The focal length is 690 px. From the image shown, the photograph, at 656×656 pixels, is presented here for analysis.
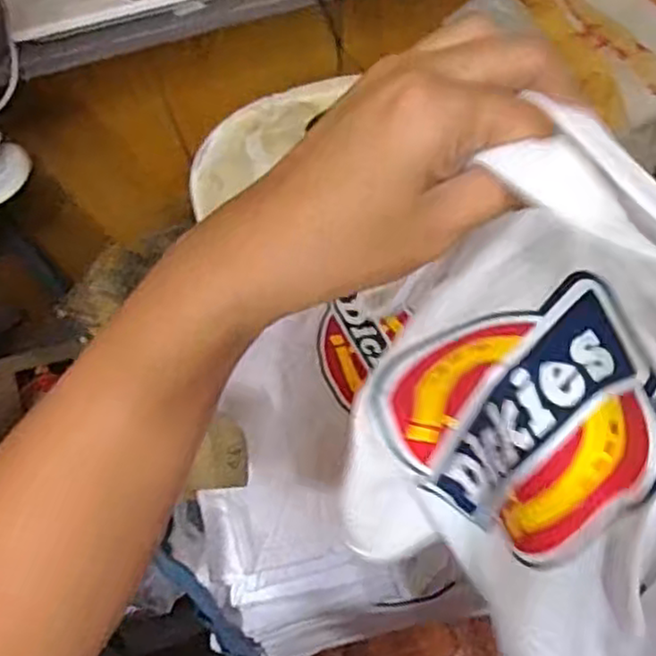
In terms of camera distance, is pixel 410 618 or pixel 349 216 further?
pixel 410 618

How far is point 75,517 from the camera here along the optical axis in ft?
0.746

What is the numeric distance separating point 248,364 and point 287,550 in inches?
8.02

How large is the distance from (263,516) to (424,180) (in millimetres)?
612

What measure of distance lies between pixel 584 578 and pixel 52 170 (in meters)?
0.884

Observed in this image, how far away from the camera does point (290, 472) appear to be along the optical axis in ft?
2.515

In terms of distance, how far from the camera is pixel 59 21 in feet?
2.176

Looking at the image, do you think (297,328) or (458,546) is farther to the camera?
(297,328)

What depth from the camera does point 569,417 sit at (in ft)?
0.950

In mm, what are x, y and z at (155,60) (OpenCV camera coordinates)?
(-231, -365, 939)

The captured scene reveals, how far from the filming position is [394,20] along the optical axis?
0.957 m

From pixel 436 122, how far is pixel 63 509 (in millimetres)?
160

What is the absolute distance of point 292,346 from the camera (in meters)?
0.818

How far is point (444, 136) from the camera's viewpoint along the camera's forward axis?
18.0 cm

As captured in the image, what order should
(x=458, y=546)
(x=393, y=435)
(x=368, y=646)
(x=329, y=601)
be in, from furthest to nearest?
(x=368, y=646)
(x=329, y=601)
(x=458, y=546)
(x=393, y=435)

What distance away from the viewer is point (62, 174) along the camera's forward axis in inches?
39.46

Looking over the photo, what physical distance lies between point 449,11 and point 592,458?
84.9 cm

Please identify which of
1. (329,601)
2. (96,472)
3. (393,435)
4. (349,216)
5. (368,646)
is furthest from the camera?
(368,646)

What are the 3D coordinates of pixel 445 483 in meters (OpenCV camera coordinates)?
(0.069, 0.088, 0.403)

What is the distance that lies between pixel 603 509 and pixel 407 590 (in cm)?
51.4

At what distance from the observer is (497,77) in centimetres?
19.2

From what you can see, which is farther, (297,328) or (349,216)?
(297,328)

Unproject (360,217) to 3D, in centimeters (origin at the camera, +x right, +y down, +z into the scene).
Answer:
(0.9, -3.0, 18.8)
